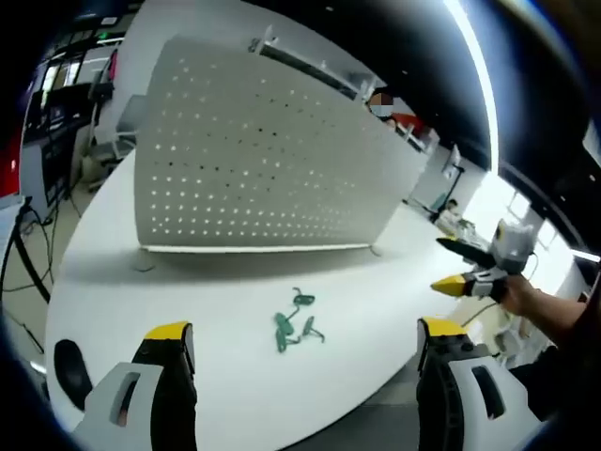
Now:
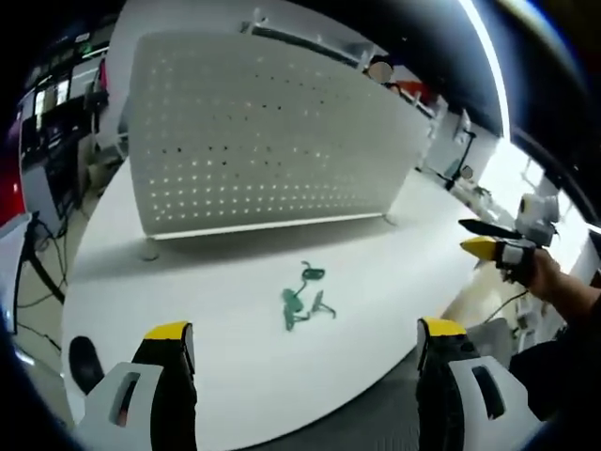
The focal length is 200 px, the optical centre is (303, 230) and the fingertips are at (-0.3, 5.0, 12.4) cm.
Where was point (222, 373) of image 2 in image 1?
[216, 389]
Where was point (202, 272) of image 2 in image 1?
[194, 289]
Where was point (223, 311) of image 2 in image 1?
[216, 330]
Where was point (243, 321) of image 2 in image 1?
[236, 342]
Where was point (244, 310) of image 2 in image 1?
[237, 331]
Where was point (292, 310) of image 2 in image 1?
[284, 333]
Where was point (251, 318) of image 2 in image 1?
[244, 338]
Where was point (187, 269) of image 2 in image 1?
[179, 284]
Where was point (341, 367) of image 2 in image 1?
[330, 388]
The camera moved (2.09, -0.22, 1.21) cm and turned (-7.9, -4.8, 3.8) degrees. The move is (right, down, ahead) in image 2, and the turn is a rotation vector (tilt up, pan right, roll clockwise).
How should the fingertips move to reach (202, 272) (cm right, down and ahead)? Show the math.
Same point in image 1: (194, 289)
Lens distortion: too large to triangulate
Depth by eye ≈ 30.9 cm
Right of the camera ≈ -17.5 cm
Down from the camera ≈ 7.2 cm
Offset = (right, down, depth) - fingertips = (-17.5, 7.2, 30.9) - (-0.3, 5.0, 12.4) = (-17.2, 2.2, 18.5) cm
Would the fingertips close on that exact spot? no
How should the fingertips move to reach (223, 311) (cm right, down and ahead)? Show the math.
Same point in image 1: (216, 330)
Lens distortion: too large to triangulate
Depth by eye ≈ 26.7 cm
Right of the camera ≈ -12.2 cm
Down from the camera ≈ 12.3 cm
Offset = (right, down, depth) - fingertips = (-12.2, 12.3, 26.7) - (-0.3, 5.0, 12.4) = (-11.9, 7.3, 14.3) cm
Would the fingertips close on that exact spot? no
